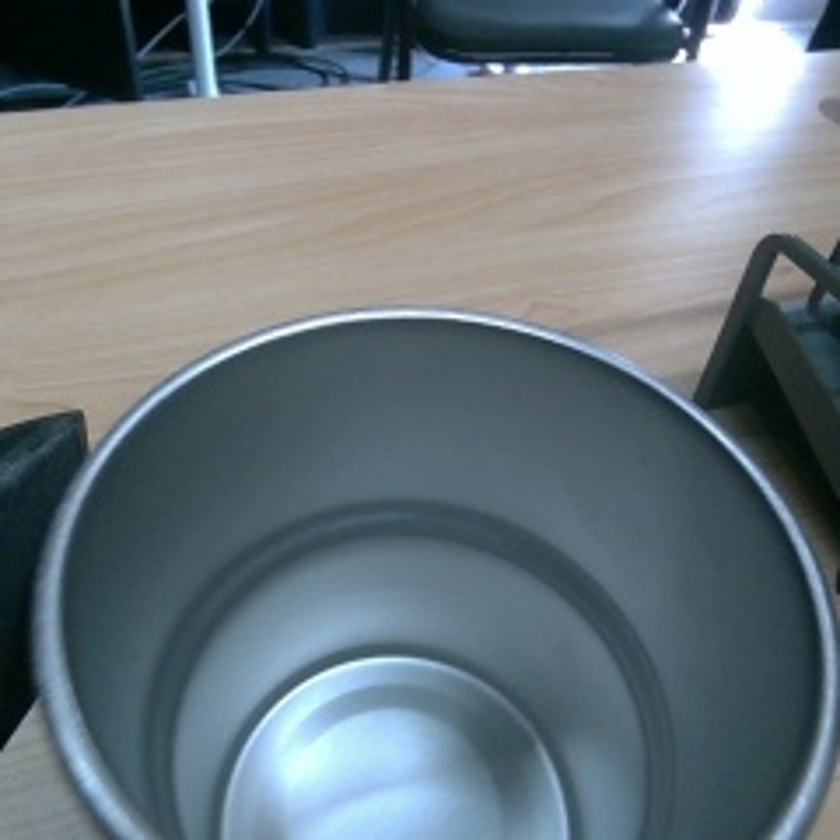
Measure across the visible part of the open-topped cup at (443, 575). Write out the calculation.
True size ≈ 7.3 cm
Endpoints: (40, 575), (820, 575)
Apparent size = 820 − 40 = 780 px
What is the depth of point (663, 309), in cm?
25.1
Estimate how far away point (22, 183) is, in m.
0.286
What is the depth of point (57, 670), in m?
0.063
